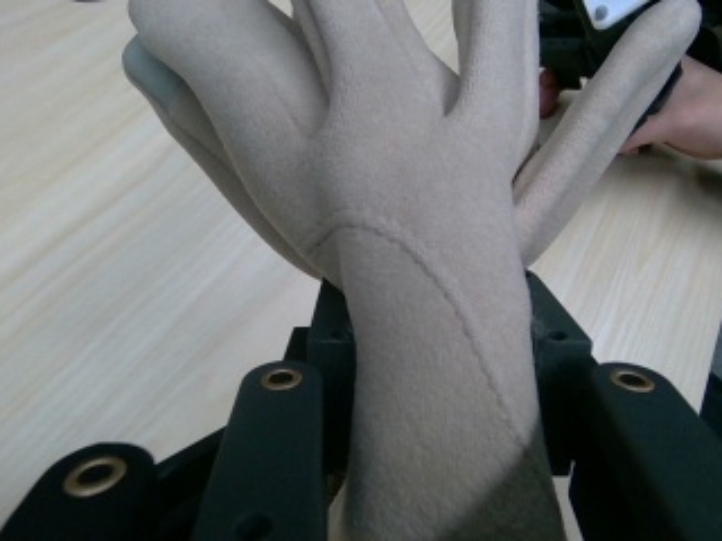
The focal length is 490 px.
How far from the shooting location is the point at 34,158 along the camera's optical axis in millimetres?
293

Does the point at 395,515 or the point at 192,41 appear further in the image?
the point at 192,41

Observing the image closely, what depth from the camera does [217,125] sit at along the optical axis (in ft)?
0.33

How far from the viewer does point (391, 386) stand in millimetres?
75

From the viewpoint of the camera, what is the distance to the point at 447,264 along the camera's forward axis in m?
0.08

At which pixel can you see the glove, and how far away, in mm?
(414, 213), 85 mm

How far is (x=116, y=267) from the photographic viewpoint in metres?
0.28

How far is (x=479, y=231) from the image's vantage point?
0.09m

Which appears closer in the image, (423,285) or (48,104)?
(423,285)

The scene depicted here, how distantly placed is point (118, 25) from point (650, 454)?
0.40 metres

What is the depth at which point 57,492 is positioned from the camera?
0.06 meters

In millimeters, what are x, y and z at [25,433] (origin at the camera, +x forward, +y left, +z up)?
(235, 156, -76)

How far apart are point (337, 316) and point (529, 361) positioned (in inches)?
1.30

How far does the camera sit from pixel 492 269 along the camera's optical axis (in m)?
0.08

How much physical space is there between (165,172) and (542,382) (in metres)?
0.28

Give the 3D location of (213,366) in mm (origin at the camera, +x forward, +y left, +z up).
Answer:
(262, 78, -51)

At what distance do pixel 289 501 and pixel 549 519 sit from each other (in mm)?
39

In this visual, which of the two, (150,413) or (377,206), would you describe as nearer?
(377,206)
